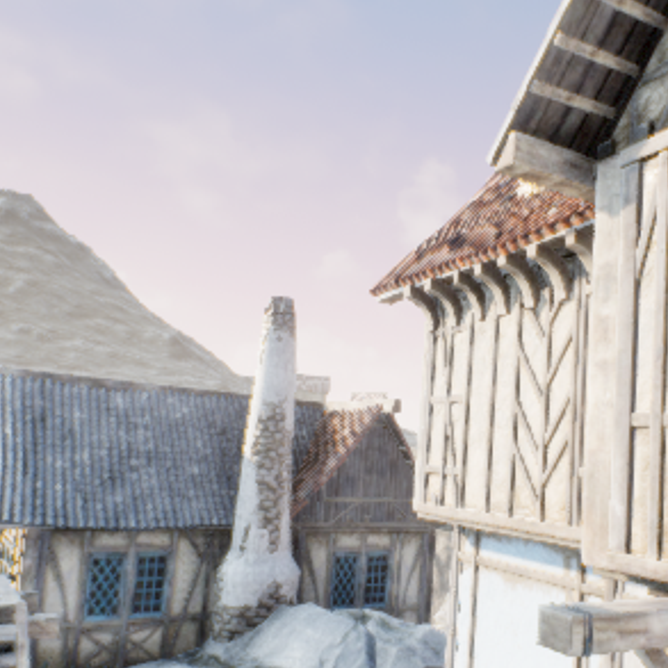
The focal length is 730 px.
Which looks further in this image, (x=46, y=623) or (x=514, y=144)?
(x=46, y=623)

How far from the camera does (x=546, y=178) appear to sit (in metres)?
5.66

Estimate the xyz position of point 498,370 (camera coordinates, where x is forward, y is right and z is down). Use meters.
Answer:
(8.25, 1.94, 0.44)

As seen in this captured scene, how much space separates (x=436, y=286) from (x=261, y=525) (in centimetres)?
843

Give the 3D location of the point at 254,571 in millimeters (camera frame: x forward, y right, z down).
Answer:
(15221, -1551, 4963)

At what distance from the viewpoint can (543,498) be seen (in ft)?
23.5

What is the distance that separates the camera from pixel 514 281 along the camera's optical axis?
8.21 m

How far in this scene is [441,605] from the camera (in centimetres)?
4531

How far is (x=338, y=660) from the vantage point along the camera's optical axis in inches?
518

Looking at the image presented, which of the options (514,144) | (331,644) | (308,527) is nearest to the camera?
(514,144)

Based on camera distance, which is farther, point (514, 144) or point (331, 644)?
point (331, 644)

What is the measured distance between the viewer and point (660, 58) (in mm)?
5307

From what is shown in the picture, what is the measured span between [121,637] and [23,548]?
2.64 meters

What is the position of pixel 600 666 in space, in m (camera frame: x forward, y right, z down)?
(6.83, 2.70, 3.36)

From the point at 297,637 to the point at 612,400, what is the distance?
10924 millimetres

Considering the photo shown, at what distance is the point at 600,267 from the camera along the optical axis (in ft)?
17.2

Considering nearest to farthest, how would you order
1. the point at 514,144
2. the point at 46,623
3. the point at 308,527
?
the point at 514,144 < the point at 46,623 < the point at 308,527

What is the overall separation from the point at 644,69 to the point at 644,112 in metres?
0.34

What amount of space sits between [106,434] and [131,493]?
1638 mm

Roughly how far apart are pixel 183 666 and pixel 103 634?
1860 mm

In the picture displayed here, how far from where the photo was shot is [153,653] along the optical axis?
15.5 metres

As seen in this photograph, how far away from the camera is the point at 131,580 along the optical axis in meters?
15.4

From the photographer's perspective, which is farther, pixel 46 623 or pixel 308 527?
pixel 308 527
